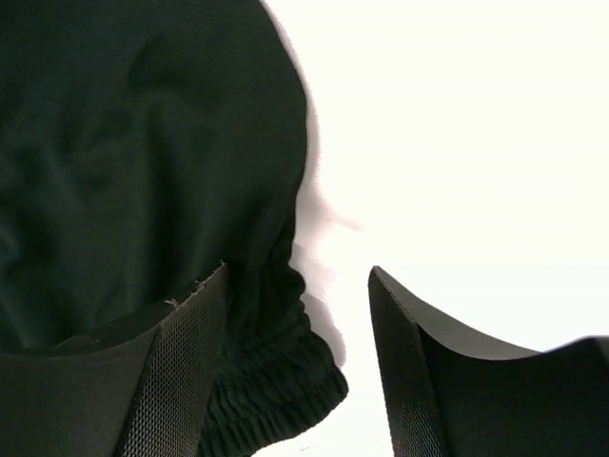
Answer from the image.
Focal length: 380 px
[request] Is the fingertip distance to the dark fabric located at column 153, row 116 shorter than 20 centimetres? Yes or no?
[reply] yes
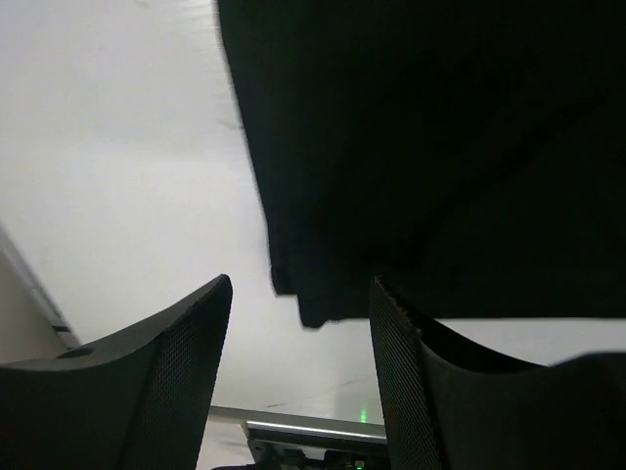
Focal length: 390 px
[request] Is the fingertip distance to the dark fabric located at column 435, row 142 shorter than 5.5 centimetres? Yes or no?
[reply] no
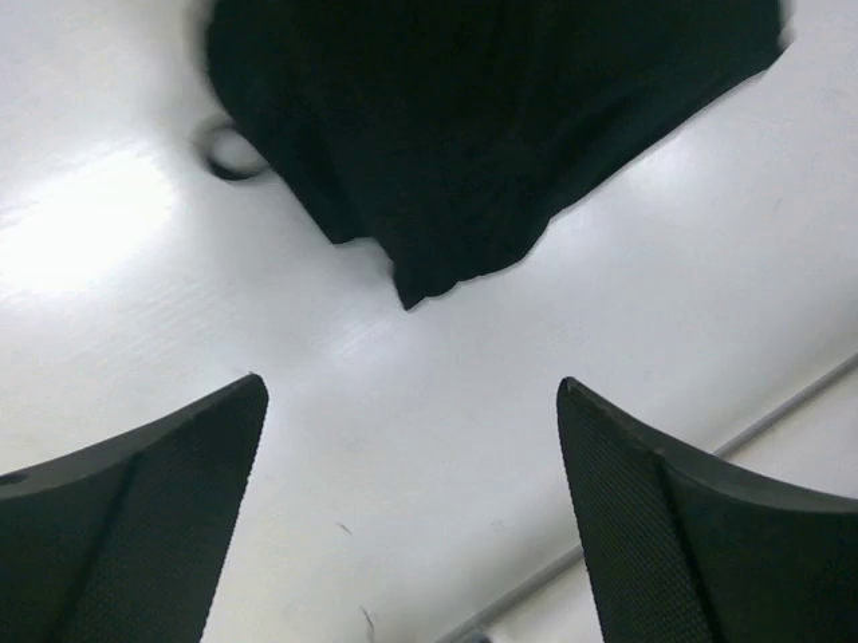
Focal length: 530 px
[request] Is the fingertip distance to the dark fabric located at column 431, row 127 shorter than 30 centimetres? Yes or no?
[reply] yes
